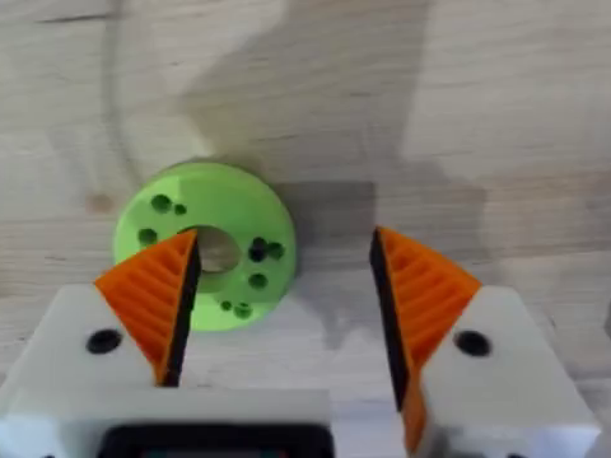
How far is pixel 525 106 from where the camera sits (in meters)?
0.22

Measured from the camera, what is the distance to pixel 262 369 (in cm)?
27.9

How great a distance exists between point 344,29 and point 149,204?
11.6cm

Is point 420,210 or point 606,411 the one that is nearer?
point 420,210

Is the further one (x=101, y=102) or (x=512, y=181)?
(x=512, y=181)

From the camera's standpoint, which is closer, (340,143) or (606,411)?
(340,143)

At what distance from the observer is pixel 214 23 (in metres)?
0.20

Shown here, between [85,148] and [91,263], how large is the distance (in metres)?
0.07

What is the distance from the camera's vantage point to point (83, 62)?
201mm

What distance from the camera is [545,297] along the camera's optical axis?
26.2cm

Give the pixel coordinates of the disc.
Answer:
(205, 244)

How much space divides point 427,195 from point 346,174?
4.1cm

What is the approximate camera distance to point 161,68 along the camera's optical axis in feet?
0.67

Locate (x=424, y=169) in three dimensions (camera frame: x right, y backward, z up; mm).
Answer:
(57, -228, 29)

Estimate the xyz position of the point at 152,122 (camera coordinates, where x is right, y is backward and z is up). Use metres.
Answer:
(-0.072, -0.214, 0.050)

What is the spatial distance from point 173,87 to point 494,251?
18.0cm

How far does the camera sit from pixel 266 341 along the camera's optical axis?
0.887 ft

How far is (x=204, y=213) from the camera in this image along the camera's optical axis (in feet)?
0.70
